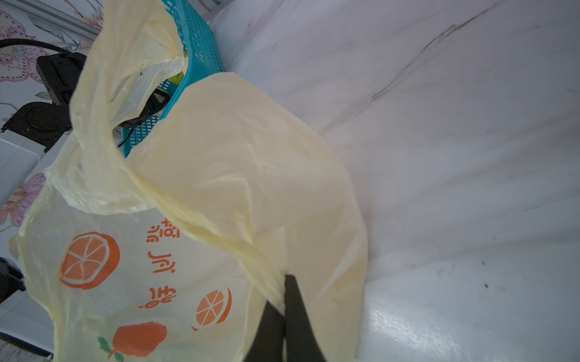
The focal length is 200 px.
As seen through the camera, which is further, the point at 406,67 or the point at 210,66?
the point at 210,66

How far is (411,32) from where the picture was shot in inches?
8.73

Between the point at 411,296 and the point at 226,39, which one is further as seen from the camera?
the point at 226,39

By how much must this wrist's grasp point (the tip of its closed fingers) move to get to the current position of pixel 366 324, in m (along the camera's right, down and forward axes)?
(0.095, 0.111, 0.137)

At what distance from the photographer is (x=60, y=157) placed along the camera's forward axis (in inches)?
5.14

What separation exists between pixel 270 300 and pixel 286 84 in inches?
12.06

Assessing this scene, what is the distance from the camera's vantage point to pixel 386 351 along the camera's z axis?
0.717ft

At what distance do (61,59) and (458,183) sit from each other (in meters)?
0.63

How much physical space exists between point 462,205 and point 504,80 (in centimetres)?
10.7

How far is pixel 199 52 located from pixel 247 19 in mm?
128

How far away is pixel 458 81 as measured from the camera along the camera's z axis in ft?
0.64

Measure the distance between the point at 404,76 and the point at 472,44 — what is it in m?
0.06

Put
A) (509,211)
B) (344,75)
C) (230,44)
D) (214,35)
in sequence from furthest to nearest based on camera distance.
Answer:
(214,35)
(230,44)
(344,75)
(509,211)

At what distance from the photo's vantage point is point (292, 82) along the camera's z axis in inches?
12.56

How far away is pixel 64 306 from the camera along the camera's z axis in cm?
16.6

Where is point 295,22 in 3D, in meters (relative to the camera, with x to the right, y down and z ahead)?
(0.020, -0.224, 0.322)

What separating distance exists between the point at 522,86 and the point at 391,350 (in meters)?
0.26

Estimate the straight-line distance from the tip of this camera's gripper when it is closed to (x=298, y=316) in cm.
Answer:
2.7

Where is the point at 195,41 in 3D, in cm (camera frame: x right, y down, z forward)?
(-15.1, -21.2, 35.0)

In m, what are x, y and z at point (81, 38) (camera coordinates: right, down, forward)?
(-0.616, -0.385, 0.616)

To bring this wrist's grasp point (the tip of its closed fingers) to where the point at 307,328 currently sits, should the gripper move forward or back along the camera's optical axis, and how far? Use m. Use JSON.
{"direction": "back", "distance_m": 0.030}

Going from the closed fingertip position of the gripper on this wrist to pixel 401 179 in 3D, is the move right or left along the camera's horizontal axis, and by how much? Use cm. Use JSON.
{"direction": "right", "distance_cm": 12.7}

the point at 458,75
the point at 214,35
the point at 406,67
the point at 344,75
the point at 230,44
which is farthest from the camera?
the point at 214,35

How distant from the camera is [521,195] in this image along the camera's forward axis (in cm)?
16.6

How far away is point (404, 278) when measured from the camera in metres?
0.21

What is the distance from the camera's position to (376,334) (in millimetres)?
226

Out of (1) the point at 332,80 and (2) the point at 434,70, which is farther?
(1) the point at 332,80
